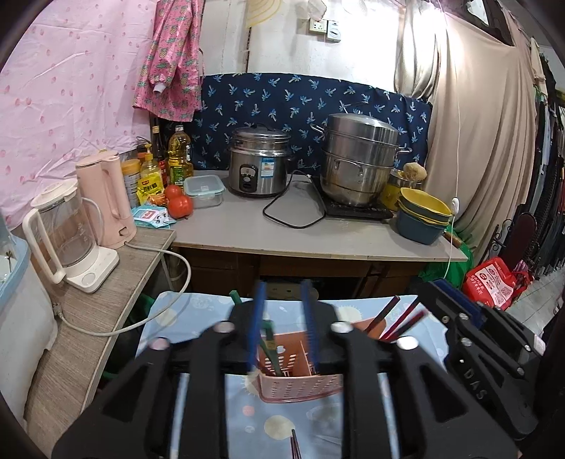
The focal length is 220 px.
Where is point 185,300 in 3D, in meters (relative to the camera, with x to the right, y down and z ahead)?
(-0.224, 0.164, 0.444)

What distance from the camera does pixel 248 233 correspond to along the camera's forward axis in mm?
646

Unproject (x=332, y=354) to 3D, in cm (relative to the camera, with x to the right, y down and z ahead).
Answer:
(1.8, 4.6, 6.9)

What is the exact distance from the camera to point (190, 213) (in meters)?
0.689

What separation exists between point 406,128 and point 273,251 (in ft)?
3.008

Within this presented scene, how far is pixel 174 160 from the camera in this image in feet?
2.596

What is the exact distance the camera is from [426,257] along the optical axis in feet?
2.054

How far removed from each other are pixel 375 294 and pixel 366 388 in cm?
96.2

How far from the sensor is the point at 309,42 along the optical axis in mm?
809

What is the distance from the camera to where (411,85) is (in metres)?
0.824

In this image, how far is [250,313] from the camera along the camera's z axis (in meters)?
0.093

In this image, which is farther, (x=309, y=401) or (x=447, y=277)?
(x=447, y=277)

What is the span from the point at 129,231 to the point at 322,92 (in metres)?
0.964

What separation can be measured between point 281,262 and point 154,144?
2.374 ft

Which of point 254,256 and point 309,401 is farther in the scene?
point 254,256

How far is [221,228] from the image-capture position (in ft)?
2.143

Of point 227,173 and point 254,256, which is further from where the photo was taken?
point 227,173
